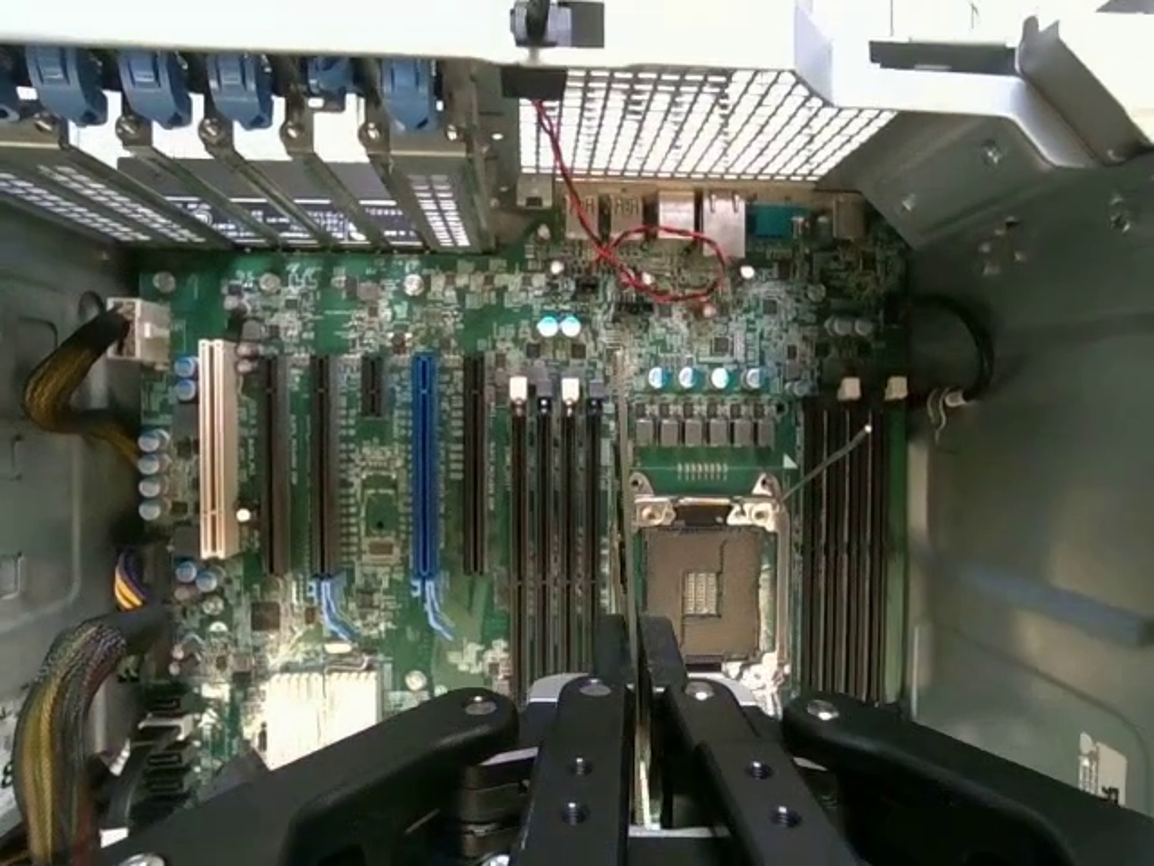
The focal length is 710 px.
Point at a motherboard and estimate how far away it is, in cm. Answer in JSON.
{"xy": [419, 464], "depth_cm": 28.8}
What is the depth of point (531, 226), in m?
0.30
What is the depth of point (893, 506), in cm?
31.1
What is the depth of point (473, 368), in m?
0.29
